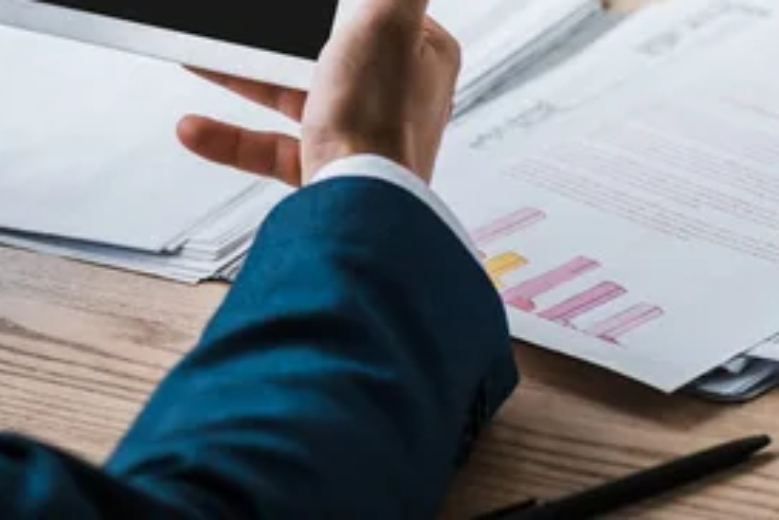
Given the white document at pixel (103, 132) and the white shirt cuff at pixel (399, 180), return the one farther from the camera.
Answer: The white document
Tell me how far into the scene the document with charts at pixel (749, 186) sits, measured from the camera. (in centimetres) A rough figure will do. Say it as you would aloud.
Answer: One hundred fifty centimetres
